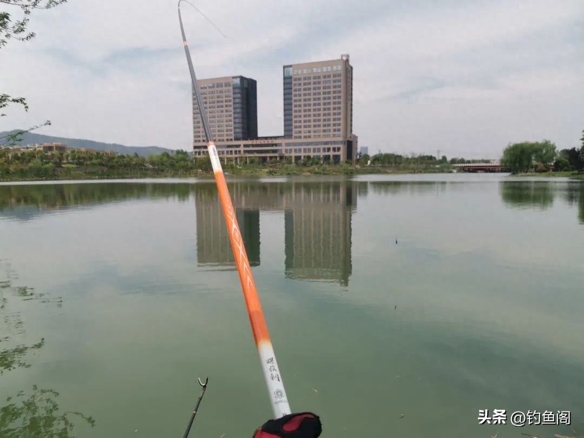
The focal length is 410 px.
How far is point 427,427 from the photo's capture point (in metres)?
4.68

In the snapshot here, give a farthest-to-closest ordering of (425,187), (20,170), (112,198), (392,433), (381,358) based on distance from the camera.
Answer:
(20,170) → (425,187) → (112,198) → (381,358) → (392,433)

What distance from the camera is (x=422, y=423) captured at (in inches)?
187

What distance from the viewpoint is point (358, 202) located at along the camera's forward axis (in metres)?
29.3

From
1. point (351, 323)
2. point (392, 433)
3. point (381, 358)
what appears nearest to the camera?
point (392, 433)

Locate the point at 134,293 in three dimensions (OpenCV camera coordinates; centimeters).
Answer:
(-370, 175, 956)

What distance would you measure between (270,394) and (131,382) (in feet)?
14.5

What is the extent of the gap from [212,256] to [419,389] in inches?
358

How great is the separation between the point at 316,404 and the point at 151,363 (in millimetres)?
2713

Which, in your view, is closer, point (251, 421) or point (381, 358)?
point (251, 421)

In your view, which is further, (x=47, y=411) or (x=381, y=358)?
(x=381, y=358)

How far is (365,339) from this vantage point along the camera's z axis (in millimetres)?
6836

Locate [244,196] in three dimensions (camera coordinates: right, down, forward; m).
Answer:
(-4.28, -2.06, 36.34)

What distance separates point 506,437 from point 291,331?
3647mm

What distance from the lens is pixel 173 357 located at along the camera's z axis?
6.39 meters

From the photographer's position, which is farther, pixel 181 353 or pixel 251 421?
pixel 181 353

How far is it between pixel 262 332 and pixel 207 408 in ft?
11.4

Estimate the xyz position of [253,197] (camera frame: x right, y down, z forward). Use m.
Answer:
(-3.28, -1.81, 34.47)

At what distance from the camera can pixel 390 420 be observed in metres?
4.80

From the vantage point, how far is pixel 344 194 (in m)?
36.0

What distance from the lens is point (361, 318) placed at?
7758 millimetres

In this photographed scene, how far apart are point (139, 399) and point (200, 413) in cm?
91

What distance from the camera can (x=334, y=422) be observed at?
189 inches
